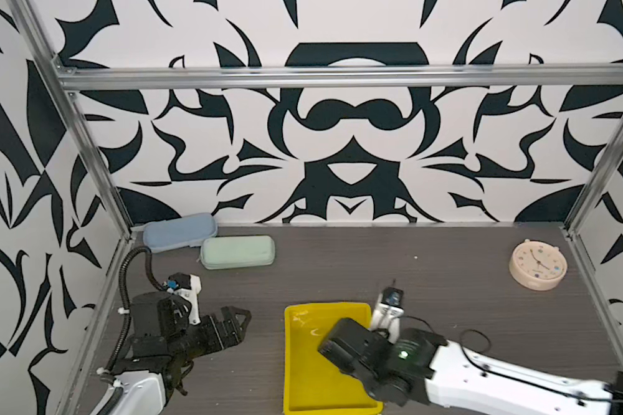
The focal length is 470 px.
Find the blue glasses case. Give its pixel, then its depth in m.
(190, 230), 1.183 m
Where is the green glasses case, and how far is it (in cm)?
(217, 254), 114.5 cm
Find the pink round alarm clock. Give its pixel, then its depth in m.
(537, 265), 1.122 m
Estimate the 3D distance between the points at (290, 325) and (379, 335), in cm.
37.8
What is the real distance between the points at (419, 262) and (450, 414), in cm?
38.7
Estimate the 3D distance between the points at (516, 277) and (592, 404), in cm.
69.6
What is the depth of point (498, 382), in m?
0.506
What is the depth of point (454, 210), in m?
1.250
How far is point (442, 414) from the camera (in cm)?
91.7
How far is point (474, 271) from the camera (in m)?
1.138
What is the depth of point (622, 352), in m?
1.052
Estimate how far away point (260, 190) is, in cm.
119.7
